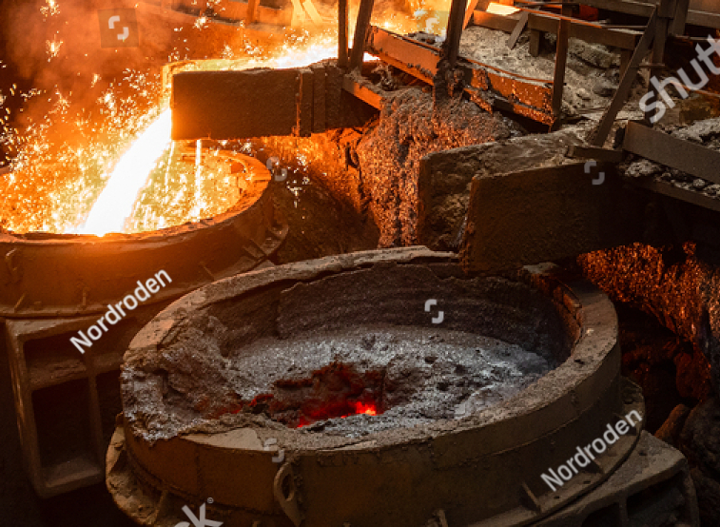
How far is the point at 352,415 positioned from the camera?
494 cm

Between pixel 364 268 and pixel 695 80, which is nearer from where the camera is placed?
pixel 364 268

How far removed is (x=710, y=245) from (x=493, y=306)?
1.29m

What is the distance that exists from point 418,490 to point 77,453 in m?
3.04

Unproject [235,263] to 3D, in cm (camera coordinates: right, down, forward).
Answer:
(-75, 0, 654)

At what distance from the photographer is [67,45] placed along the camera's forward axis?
1223cm

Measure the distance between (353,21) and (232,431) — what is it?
243 inches

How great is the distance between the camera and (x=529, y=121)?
18.7 feet

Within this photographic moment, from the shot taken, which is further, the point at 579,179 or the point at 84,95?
the point at 84,95

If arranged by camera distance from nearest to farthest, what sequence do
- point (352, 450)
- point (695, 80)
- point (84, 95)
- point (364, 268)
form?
1. point (352, 450)
2. point (364, 268)
3. point (695, 80)
4. point (84, 95)

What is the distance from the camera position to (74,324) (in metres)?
6.04

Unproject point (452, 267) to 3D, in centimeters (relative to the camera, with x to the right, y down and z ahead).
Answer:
(48, 2, 553)

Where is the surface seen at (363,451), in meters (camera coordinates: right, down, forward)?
(0.01, 0.69, 3.87)

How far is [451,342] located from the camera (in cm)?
548

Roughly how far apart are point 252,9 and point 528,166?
5796 mm

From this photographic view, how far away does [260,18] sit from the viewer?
10023 millimetres

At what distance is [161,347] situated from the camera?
481 cm

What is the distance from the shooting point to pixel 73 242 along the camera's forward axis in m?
6.13

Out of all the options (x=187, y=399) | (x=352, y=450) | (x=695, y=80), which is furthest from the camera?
(x=695, y=80)

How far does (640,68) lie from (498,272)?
48.7 inches

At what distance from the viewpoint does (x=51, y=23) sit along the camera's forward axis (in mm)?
12210

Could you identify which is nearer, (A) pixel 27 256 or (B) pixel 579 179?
(B) pixel 579 179

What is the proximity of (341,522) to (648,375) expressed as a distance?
88.6 inches
